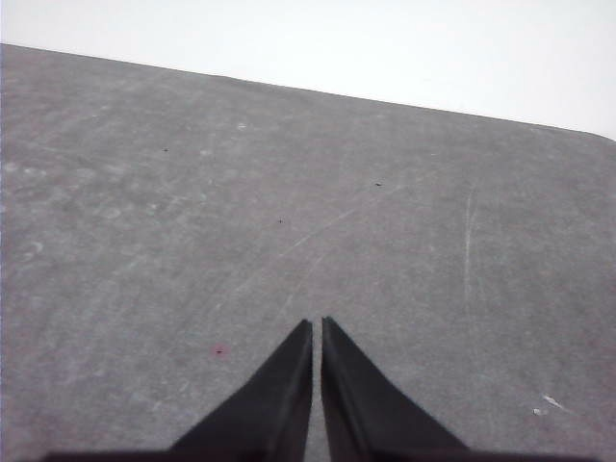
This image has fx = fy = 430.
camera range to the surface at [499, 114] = 68.5 cm
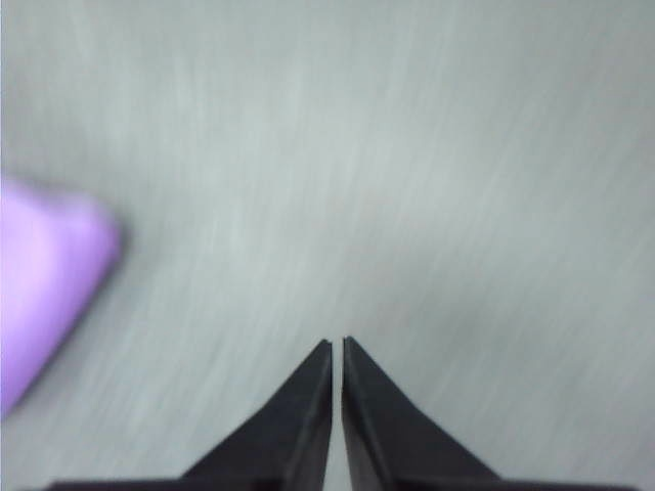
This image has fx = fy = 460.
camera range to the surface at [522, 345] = 29.6 cm
